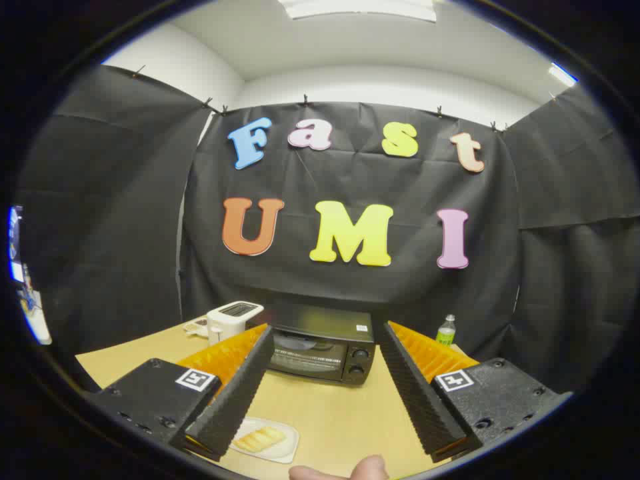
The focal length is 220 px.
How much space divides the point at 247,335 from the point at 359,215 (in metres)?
0.88

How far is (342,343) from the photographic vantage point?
45.5cm

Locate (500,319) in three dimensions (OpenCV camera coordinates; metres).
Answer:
(0.903, 0.449, 0.737)

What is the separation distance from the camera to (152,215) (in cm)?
84.0

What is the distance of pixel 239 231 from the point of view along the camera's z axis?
998 mm

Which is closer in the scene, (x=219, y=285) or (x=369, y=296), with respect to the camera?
(x=369, y=296)

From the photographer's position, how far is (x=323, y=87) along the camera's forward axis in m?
1.12

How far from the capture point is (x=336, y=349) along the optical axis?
0.47 meters

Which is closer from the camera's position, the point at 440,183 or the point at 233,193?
the point at 440,183

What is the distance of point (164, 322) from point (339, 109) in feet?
5.38

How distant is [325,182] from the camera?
989 mm

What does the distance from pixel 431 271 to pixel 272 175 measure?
909 mm

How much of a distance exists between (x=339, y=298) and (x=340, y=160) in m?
0.73

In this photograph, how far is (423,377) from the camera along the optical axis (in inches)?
2.81

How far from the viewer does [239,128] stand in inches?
43.18

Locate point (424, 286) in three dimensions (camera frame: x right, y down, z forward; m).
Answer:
(0.449, 0.226, 0.845)

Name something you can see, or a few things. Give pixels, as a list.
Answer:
- white plate (285, 451)
- desk (338, 413)

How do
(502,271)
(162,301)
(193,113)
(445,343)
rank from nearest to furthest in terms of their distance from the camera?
1. (445,343)
2. (502,271)
3. (162,301)
4. (193,113)
